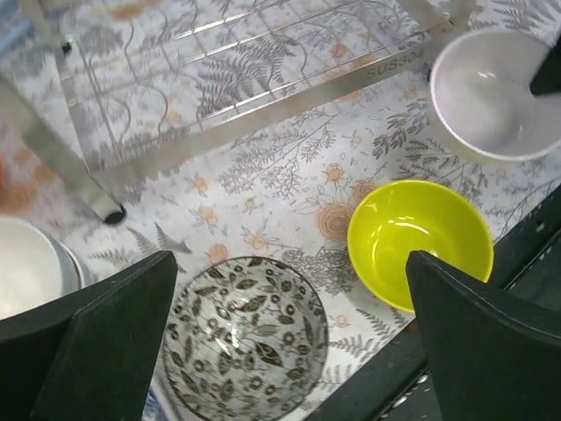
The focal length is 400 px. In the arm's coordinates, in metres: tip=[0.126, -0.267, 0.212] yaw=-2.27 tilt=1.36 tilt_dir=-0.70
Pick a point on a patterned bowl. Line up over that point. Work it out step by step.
Patterned bowl: pixel (244, 356)
Where the gripper would land: (299, 335)
Offset right in the image: about -0.044 m
Offset up in the image: about -0.015 m
Image right, in the arm's axes = (cos(yaw), sin(yaw)) = (cos(-2.27), sin(-2.27)) = (-0.644, -0.765)
Image up, in the arm's axes = (-sin(yaw), cos(yaw)) = (0.765, -0.644)
Move = offset right * image right + offset up * image up = -0.044 * (-0.644, -0.765) + (-0.015) * (0.765, -0.644) = (0.017, 0.043) m
New position = tip + move = (0.126, -0.267) + (0.017, 0.043) = (0.143, -0.224) m
Length of the move = sqrt(0.017^2 + 0.043^2) = 0.046 m
Lined up before moving (within 0.02 m)? 0.046 >= 0.02, so no
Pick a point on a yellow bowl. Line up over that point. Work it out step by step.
Yellow bowl: pixel (413, 216)
Where the gripper would land: (299, 335)
Offset right in the image: about 0.103 m
Offset up in the image: about 0.103 m
Image right, in the arm's axes = (cos(yaw), sin(yaw)) = (cos(-2.27), sin(-2.27)) = (-0.644, -0.765)
Image up, in the arm's axes = (-sin(yaw), cos(yaw)) = (0.765, -0.644)
Move = offset right * image right + offset up * image up = 0.103 * (-0.644, -0.765) + 0.103 * (0.765, -0.644) = (0.012, -0.145) m
New position = tip + move = (0.126, -0.267) + (0.012, -0.145) = (0.138, -0.412) m
Length of the move = sqrt(0.012^2 + (-0.145)^2) = 0.145 m
Lined up before moving (within 0.02 m)? 0.145 >= 0.02, so no
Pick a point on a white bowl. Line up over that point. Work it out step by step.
White bowl: pixel (499, 125)
Where the gripper would land: (299, 335)
Offset right in the image: about 0.171 m
Offset up in the image: about 0.161 m
Image right, in the arm's axes = (cos(yaw), sin(yaw)) = (cos(-2.27), sin(-2.27)) = (-0.644, -0.765)
Image up, in the arm's axes = (-sin(yaw), cos(yaw)) = (0.765, -0.644)
Move = offset right * image right + offset up * image up = 0.171 * (-0.644, -0.765) + 0.161 * (0.765, -0.644) = (0.013, -0.234) m
New position = tip + move = (0.126, -0.267) + (0.013, -0.234) = (0.139, -0.501) m
Length of the move = sqrt(0.013^2 + (-0.234)^2) = 0.234 m
Lined up before moving (within 0.02 m)? 0.234 >= 0.02, so no
